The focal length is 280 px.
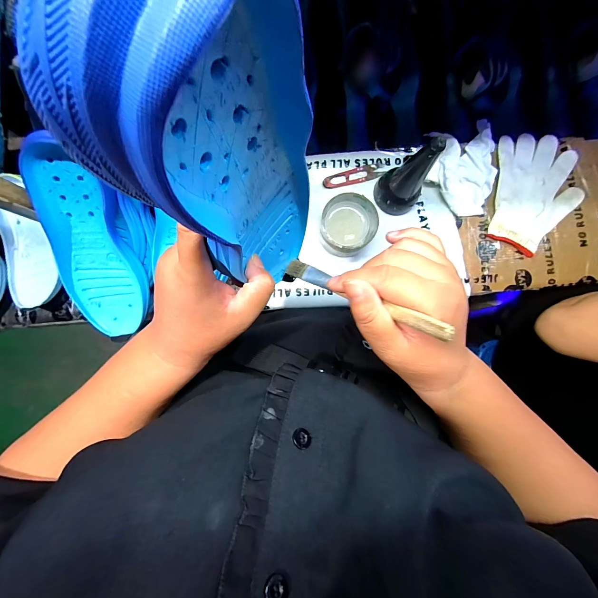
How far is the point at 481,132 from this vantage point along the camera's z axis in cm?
46.0

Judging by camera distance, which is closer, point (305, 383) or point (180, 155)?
point (180, 155)

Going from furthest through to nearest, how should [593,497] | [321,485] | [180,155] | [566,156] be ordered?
[566,156]
[593,497]
[321,485]
[180,155]

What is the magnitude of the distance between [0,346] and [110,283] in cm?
122.4

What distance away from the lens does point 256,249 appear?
8.87 inches

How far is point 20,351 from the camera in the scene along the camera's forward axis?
3.819 feet

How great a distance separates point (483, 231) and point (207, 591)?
54.0 centimetres

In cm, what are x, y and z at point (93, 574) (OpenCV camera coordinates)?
(-8.9, 12.0, 12.1)

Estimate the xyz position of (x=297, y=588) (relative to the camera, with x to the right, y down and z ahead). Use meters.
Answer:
(-0.001, 0.146, 0.140)

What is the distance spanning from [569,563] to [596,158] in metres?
0.611

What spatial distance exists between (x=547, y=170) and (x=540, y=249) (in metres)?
0.132

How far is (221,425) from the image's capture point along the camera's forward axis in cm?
17.3

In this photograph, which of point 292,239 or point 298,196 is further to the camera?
point 292,239

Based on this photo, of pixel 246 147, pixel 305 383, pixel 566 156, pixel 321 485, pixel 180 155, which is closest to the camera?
pixel 180 155

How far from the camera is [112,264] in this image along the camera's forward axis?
35.8cm

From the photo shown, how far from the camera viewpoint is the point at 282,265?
0.277 meters

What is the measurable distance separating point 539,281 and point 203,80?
571 millimetres

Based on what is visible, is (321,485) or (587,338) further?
(587,338)

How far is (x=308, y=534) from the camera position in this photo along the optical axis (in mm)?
153

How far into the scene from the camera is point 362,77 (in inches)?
19.08

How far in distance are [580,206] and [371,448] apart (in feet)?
1.893

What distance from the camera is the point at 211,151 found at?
0.108 metres

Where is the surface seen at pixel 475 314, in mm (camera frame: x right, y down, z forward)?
(684, 60, 1078)
